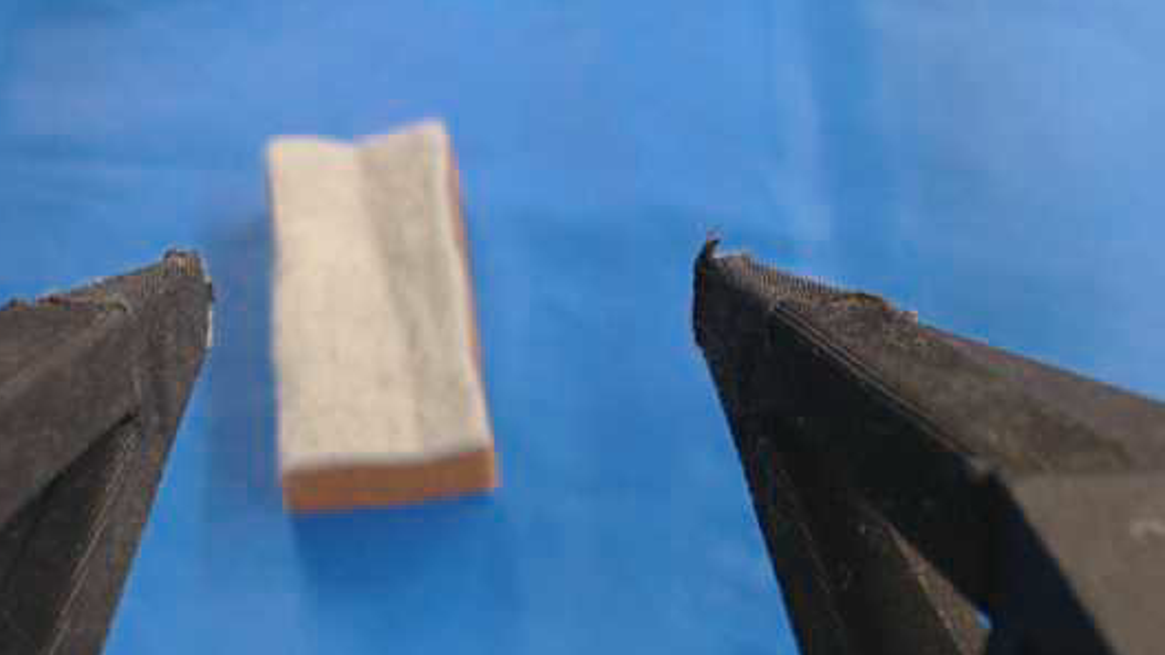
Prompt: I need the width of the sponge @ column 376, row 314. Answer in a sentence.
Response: Width-wise, the sponge @ column 376, row 314 comes in at 5.2 centimetres.

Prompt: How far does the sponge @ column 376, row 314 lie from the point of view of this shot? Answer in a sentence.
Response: Looking through the camera, the sponge @ column 376, row 314 is about 36.5 centimetres away.

